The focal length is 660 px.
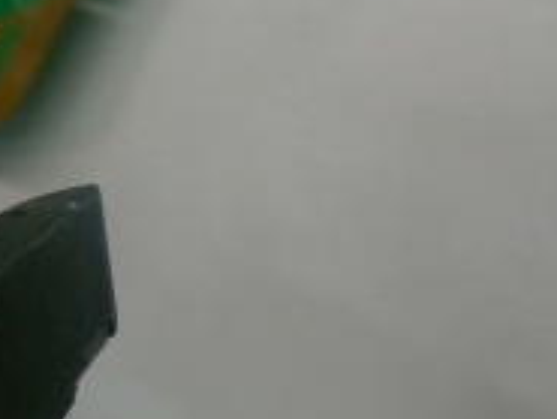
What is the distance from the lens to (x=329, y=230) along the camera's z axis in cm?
18.0

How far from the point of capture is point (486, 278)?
6.35 inches

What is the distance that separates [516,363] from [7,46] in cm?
18.8

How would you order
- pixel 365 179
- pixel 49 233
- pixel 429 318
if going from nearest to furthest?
pixel 49 233
pixel 429 318
pixel 365 179

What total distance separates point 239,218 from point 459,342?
7.0cm

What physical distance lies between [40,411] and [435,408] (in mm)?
96

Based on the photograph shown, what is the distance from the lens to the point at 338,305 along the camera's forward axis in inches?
6.59

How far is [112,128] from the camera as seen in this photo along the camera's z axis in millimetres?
221

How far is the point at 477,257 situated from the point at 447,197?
0.020 metres

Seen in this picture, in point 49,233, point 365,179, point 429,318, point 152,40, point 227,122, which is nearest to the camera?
point 49,233

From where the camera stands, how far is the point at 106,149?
8.52 inches

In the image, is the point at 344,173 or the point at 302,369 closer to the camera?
the point at 302,369

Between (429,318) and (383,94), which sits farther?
(383,94)

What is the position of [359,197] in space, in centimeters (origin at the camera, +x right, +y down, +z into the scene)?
(2.3, -0.3, 18.3)

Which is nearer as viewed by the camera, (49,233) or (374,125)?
(49,233)

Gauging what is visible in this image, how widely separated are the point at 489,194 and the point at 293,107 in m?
0.068

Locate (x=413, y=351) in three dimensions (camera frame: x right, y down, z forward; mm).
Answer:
(33, 34, 157)

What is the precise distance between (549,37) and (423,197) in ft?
0.239

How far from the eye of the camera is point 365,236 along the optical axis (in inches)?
6.94

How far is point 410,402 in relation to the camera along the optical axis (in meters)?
0.151

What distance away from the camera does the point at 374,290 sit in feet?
0.549

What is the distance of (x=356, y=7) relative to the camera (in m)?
0.225

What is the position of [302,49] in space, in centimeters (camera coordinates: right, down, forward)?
(0.9, -5.4, 22.0)
